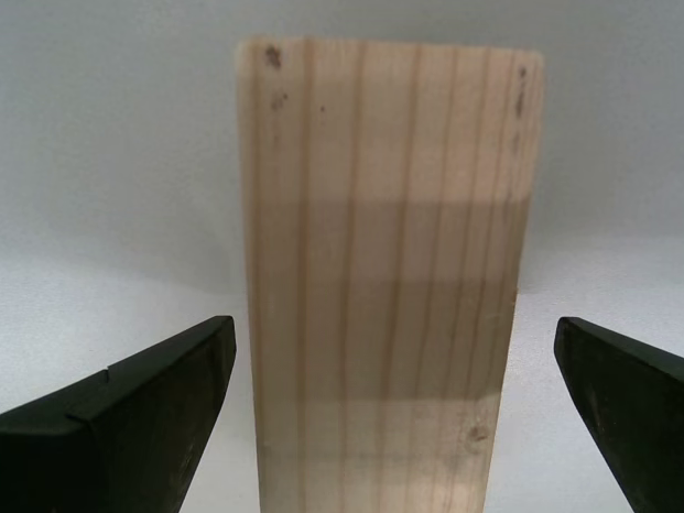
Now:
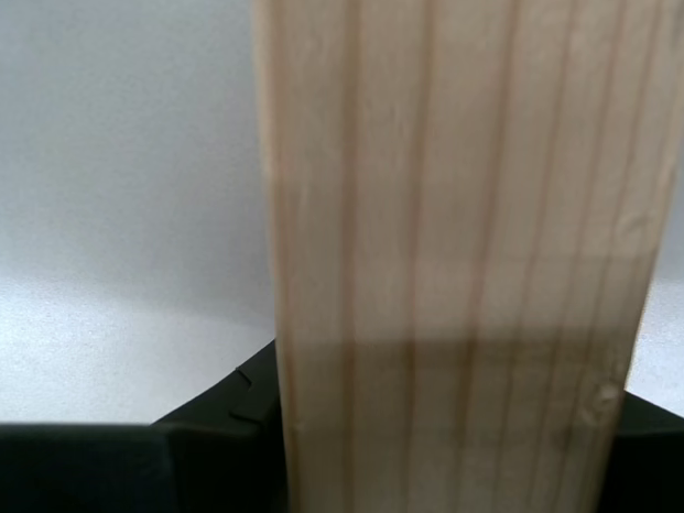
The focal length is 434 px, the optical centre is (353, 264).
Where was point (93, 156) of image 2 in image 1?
[132, 217]
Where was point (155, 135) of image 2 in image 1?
[185, 201]
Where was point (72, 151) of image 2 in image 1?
[115, 213]
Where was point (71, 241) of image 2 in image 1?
[111, 286]
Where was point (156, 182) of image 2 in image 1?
[185, 238]
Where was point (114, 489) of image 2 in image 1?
on the gripper
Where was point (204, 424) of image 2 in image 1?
on the gripper
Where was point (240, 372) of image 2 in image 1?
on the gripper
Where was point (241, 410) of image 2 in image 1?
on the gripper
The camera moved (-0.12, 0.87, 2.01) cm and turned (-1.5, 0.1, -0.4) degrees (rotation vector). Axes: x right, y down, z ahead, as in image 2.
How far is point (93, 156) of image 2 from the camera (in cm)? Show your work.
Match in image 1: (132, 217)
Lens distortion: small
Corrected for the turn = (132, 217) rotated by (1.5, -0.1, 0.4) degrees = (131, 204)
Disparity in y = 204 - 156 = 48 px
Pixels from centre = 204 - 264 = -60 px
Depth = (focal length * move down - pixels from centre * move ahead) / disparity = (434 * 0.87 - (-60) * 2.01) / 48 = (377.58 - (-120.6)) / 48 = 498.18 / 48 = 10.4 cm
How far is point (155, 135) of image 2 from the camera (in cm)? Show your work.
Match in image 1: (185, 201)
Lens distortion: small
Corrected for the turn = (185, 201) rotated by (1.5, -0.1, 0.4) degrees = (184, 188)
Disparity in y = 188 - 135 = 53 px
Pixels from centre = 188 - 264 = -76 px
Depth = (focal length * move down - pixels from centre * move ahead) / disparity = (434 * 0.87 - (-76) * 2.01) / 53 = (377.58 - (-152.76)) / 53 = 530.34 / 53 = 10.0 cm
